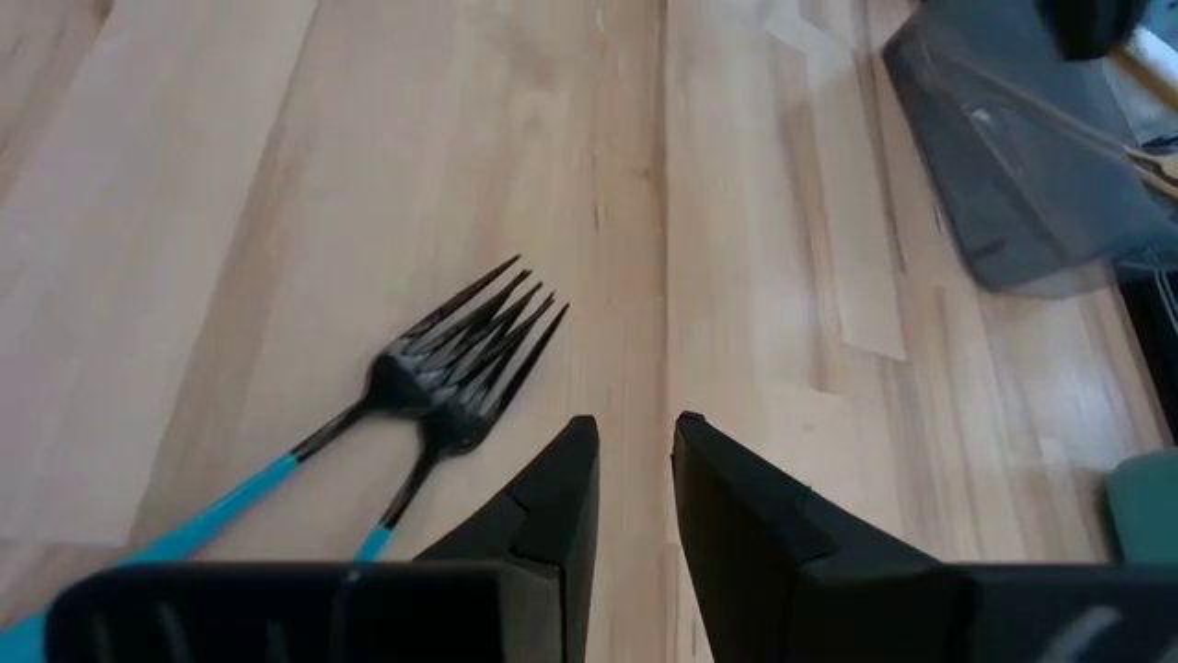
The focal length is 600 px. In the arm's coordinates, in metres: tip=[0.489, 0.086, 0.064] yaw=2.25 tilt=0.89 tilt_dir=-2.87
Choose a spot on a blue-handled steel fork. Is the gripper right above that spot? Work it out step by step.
Blue-handled steel fork: pixel (444, 383)
Spot straight below the gripper: (509, 498)
Error right in the picture: about -0.022 m
Error up in the picture: about 0.030 m
Picture right, in the arm's axes = (cos(yaw), sin(yaw)) = (cos(2.25), sin(2.25)) = (-0.628, 0.778)
Picture up, in the arm's axes = (-sin(yaw), cos(yaw)) = (-0.778, -0.628)
Move = error right * picture right + error up * picture up = -0.022 * (-0.628, 0.778) + 0.030 * (-0.778, -0.628) = (-0.010, -0.036) m
Target = tip + move = (0.489, 0.086) + (-0.010, -0.036) = (0.479, 0.050) m
Length of the move = sqrt((-0.010)^2 + (-0.036)^2) = 0.037 m
Lined up (within 0.02 m)? 0.037 >= 0.02, so no
